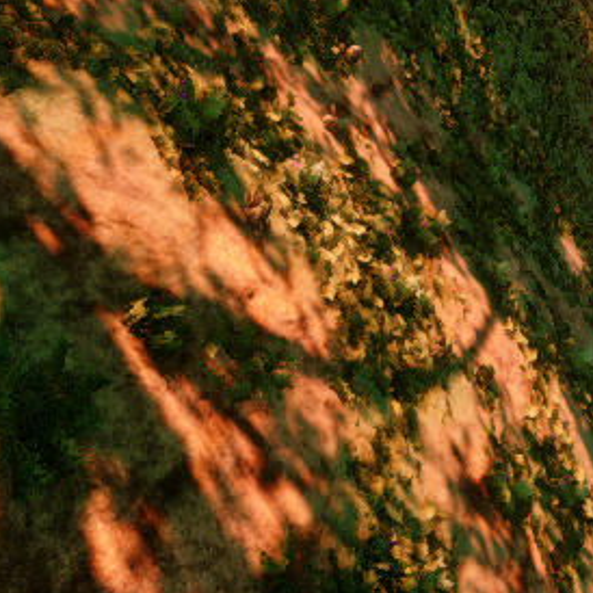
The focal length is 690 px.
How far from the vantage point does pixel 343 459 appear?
6.38m

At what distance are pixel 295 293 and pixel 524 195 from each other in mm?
10135

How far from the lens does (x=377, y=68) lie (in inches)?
463

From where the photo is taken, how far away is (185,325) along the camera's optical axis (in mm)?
5472

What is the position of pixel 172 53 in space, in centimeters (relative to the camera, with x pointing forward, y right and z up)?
(723, -128, 257)

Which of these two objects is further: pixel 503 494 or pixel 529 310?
pixel 529 310

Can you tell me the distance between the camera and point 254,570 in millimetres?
5141

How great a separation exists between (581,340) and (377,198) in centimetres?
615

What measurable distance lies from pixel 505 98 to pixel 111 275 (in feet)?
45.2

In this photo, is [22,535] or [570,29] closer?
[22,535]

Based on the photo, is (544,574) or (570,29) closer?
(544,574)

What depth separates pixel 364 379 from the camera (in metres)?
7.19

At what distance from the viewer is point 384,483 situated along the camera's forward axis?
21.5 feet

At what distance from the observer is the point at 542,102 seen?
1859 centimetres

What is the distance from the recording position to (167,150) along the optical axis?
6398 millimetres

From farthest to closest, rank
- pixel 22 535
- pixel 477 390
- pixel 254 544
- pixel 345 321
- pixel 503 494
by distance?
pixel 477 390, pixel 503 494, pixel 345 321, pixel 254 544, pixel 22 535

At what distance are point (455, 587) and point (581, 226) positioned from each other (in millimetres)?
13385

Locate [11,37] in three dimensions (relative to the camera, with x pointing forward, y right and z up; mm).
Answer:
(5636, -2283, 2105)

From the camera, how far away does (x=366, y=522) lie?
6241mm

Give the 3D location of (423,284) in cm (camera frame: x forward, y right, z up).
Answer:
(914, 172, 17)

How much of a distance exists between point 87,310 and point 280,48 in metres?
5.67

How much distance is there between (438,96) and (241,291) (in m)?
8.71

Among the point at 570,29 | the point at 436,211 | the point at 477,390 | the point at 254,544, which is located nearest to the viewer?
the point at 254,544
